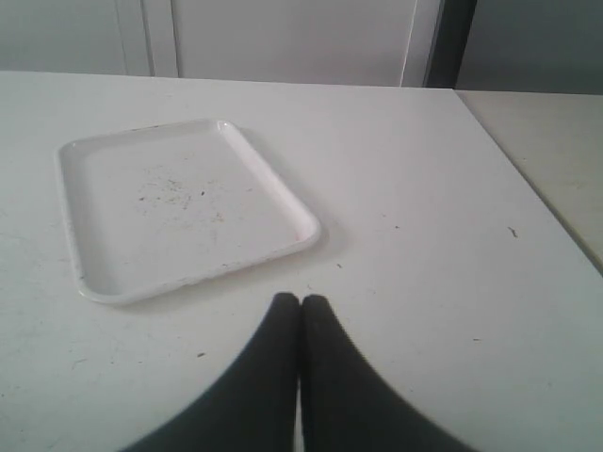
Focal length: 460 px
**Has the surface at x=597, y=320 got more than 60 cm of space between it and the camera? Answer yes or no.**
No

**Camera-wise, the surface at x=470, y=159 or the surface at x=575, y=36, which is closer?**
The surface at x=470, y=159 is closest.

**Quick check: how far is the surface at x=575, y=36 from the surface at x=216, y=371? Answer in cm.**
Looks like 105.1 cm.

**What distance is the surface at x=402, y=80 from the camera at? Answer in cm.**
Looks like 112.6 cm.

**Is it the case that the surface at x=312, y=182 lies farther from the camera than the surface at x=252, y=116? Answer yes or no.**
No

**Report the depth value at the surface at x=216, y=371. Answer in cm.**
The surface at x=216, y=371 sits about 29.1 cm away.

